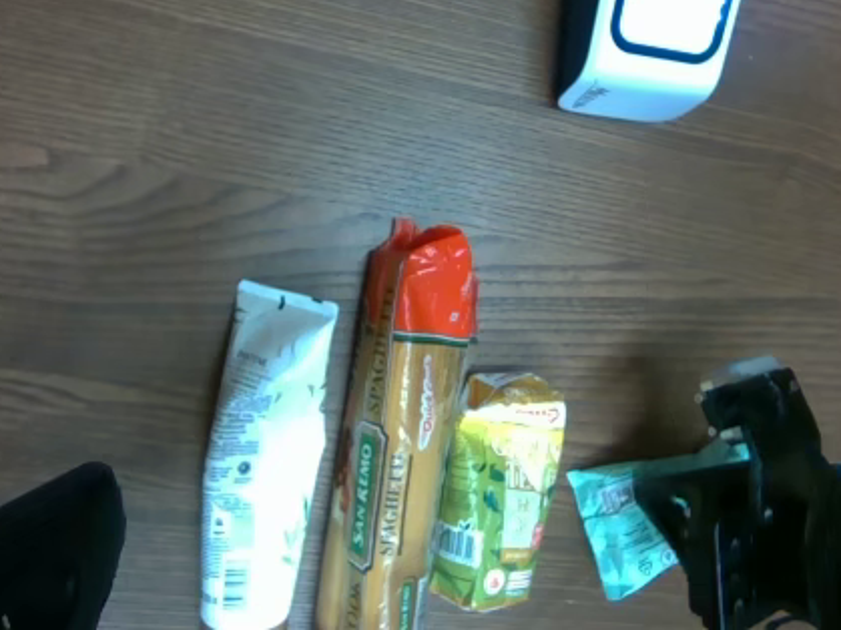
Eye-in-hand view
Aiming the end effector at the pale green soft packet requires, in the camera image, a move down.
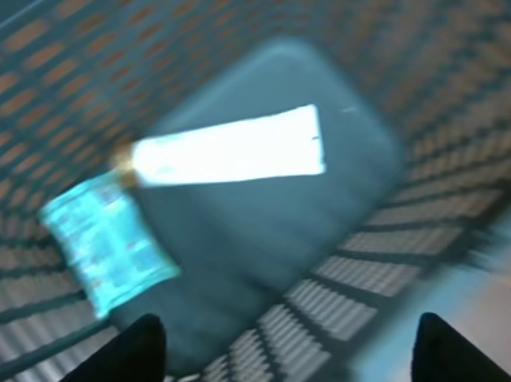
Aiming the end effector at the basket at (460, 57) requires, in the camera image, a move up.
